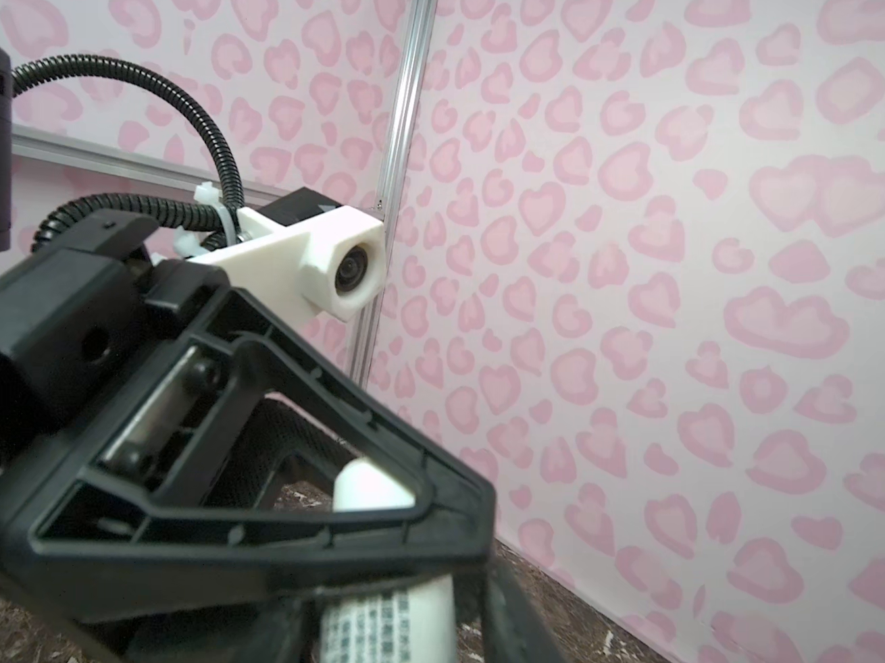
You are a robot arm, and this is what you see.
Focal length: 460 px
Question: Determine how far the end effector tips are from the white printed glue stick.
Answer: 1.7 cm.

